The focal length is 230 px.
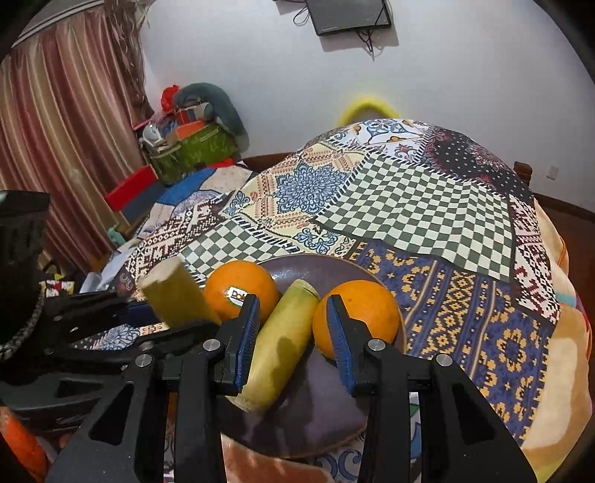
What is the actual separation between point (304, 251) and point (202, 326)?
0.590 feet

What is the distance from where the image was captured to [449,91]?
75.5 centimetres

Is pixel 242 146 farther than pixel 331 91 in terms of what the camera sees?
Yes

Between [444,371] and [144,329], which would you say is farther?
[144,329]

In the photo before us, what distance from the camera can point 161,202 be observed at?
0.869 m

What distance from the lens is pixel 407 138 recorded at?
37.9 centimetres

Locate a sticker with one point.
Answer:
(238, 295)

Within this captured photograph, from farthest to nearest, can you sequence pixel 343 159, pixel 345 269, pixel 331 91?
pixel 331 91
pixel 343 159
pixel 345 269

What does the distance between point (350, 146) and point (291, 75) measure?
105.3cm

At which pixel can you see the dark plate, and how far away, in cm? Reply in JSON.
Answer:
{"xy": [337, 269], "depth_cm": 21.7}

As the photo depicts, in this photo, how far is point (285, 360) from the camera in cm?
14.3

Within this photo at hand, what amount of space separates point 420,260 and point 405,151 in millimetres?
252

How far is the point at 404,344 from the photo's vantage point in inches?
5.54

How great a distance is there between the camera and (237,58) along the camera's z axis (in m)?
1.084

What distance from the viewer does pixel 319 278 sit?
219mm

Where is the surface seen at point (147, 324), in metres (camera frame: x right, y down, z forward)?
(-0.099, 0.054, 0.130)

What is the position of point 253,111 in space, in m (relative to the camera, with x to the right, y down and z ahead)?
(-0.257, -0.915, 1.356)

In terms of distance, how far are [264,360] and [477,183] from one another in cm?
38.9

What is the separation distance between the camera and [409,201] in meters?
0.287
